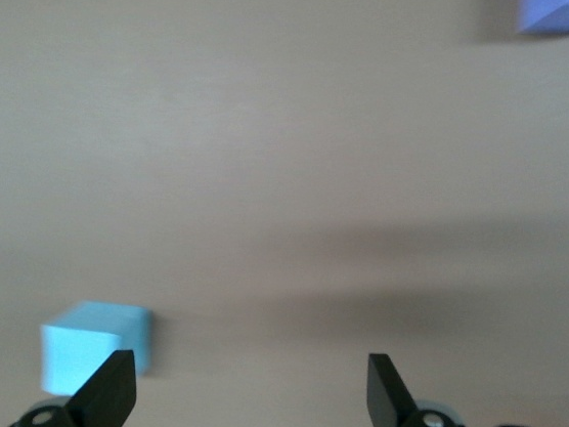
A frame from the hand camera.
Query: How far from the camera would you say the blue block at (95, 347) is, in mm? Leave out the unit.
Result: 316
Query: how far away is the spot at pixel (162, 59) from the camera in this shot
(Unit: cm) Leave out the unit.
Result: 34.9
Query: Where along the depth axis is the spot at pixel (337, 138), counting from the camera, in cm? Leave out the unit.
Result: 34.8
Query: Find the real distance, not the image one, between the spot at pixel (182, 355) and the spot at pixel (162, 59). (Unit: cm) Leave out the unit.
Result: 27.5
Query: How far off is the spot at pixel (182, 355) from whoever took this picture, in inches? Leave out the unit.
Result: 15.0
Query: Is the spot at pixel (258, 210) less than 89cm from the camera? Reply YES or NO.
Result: YES
